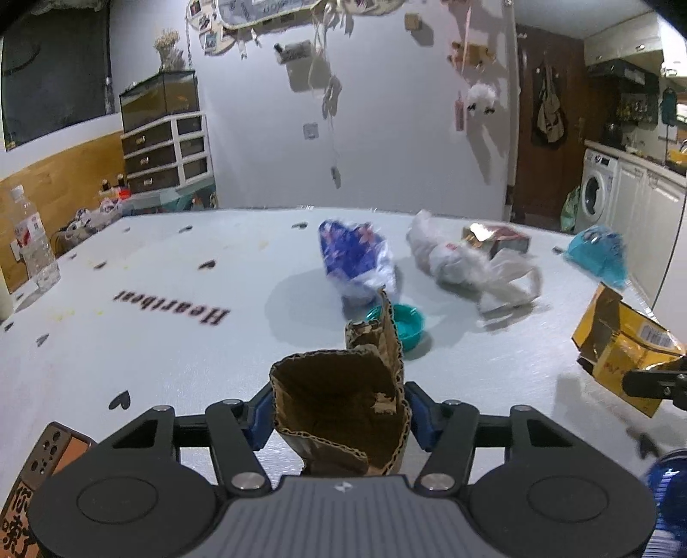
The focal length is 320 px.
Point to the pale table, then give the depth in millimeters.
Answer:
[171,343], 296 millimeters

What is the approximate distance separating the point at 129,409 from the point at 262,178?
1.140m

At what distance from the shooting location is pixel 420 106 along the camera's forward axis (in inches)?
33.22

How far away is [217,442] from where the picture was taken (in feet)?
0.249

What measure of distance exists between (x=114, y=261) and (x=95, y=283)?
87 mm

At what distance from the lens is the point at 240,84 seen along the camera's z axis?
0.953 m

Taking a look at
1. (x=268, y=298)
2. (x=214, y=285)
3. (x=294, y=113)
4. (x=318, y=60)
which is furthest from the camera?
(x=294, y=113)

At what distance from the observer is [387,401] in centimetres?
13.7

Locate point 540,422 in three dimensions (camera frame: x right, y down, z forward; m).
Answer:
(0.061, 0.034, 0.081)

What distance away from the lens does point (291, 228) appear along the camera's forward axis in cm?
53.0

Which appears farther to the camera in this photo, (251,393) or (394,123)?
(394,123)

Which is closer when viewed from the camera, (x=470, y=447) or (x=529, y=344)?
(x=470, y=447)

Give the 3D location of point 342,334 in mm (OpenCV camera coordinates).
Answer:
(0, 19, 292)

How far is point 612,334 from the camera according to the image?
0.575 ft

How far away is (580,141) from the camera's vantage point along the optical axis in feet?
6.803

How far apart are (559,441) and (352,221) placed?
49.7 cm

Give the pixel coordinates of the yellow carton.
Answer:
[622,347]

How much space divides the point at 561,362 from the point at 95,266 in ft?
2.503

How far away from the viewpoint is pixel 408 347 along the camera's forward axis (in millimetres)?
263
